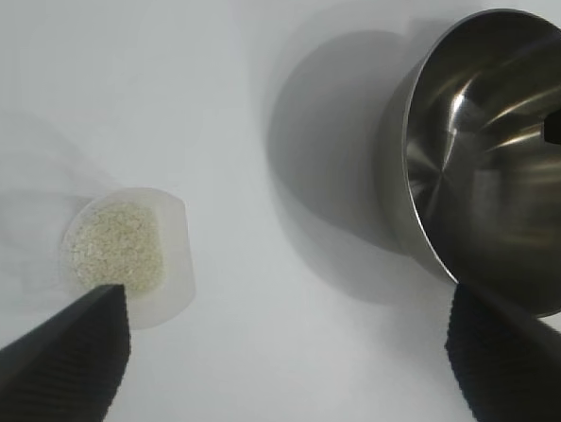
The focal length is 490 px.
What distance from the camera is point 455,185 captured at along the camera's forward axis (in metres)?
0.402

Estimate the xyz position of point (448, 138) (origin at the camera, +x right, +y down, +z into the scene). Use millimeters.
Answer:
(138, -60, 400)

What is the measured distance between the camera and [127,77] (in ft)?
1.082

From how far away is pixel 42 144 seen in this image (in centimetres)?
30.7

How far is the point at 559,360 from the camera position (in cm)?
8.3

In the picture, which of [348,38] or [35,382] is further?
[348,38]

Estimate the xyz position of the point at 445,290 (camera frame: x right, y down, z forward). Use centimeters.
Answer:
(14.0, 6.8, 41.3)

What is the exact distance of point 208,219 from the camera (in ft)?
1.123

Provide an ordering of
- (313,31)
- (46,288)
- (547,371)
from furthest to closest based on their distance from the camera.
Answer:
(313,31) → (46,288) → (547,371)

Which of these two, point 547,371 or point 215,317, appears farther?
point 215,317

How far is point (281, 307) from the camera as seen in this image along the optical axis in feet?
1.173

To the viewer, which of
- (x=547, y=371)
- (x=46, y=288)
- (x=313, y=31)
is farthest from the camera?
(x=313, y=31)

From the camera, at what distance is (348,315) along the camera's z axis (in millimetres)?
377

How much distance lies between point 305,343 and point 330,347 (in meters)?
0.021

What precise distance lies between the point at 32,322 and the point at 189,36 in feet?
0.702

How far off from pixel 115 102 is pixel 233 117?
0.081 meters

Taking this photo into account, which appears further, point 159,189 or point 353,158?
point 353,158

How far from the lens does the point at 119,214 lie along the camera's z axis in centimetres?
32.0

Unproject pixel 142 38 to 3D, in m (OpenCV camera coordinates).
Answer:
(-0.094, -0.118, 0.336)

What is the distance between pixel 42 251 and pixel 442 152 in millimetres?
304

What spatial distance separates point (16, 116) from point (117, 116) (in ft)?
0.189

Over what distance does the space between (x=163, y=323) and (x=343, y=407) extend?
151 millimetres

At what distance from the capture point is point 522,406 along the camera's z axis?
90 millimetres
